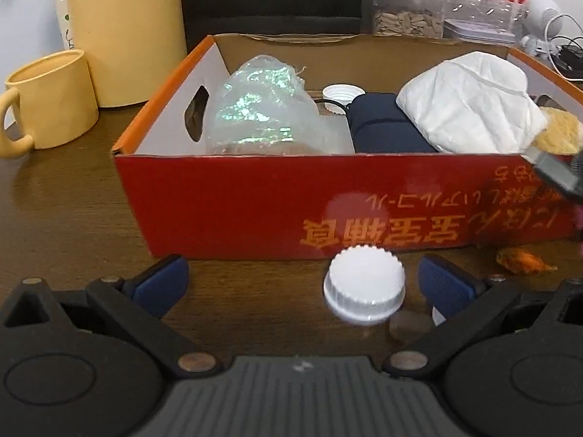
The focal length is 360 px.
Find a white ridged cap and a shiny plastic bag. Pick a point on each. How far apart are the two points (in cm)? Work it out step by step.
White ridged cap: at (364, 288), depth ≈ 15.6 cm
Shiny plastic bag: at (264, 111), depth ≈ 15.2 cm
Difference across the image ≈ 9.0 cm
Depth difference = 15.6 − 15.2 = 0.4 cm
Distance = √(difference across the image² + depth difference²) = √(9.0² + 0.4²) = 9.0 cm
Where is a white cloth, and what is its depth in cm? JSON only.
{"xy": [471, 105], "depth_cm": 20.8}
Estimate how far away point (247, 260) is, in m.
0.193
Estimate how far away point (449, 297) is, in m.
0.110
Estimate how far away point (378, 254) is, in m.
0.173
